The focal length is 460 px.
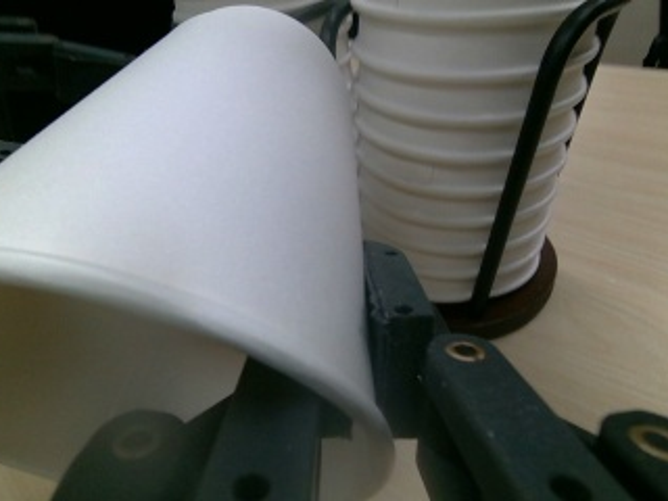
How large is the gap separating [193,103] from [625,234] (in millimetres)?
259

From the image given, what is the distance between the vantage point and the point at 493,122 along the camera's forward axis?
0.151 metres

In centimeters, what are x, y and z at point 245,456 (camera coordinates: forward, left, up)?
(4.6, 0.9, -2.1)

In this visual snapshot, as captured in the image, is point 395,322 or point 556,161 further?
point 556,161

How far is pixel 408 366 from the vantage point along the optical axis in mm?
72

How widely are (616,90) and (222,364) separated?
43.1 cm

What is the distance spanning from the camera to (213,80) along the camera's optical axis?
0.076 m

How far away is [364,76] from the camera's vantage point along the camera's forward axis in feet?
0.561

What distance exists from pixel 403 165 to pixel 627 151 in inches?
9.29

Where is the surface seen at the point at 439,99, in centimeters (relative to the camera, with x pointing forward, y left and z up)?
(15.2, -3.5, 5.0)

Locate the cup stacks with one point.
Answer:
[462,147]

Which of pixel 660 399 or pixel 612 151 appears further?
pixel 612 151

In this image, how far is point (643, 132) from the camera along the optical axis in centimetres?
34.4

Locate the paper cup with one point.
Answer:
[151,274]

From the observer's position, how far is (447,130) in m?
0.157

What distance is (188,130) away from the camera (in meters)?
0.065

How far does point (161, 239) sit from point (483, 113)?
0.425 feet

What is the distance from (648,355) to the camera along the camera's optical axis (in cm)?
19.3

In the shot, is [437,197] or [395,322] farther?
[437,197]
